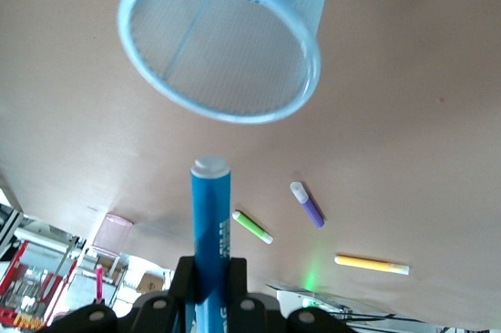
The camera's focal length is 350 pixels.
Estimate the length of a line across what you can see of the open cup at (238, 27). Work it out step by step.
Real span ≈ 8.6 cm
Opposite edges: (117, 27), (317, 27)
Apparent span = 317 − 117 = 200 px
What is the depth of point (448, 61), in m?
0.235
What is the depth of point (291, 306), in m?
1.204
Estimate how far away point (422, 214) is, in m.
0.437
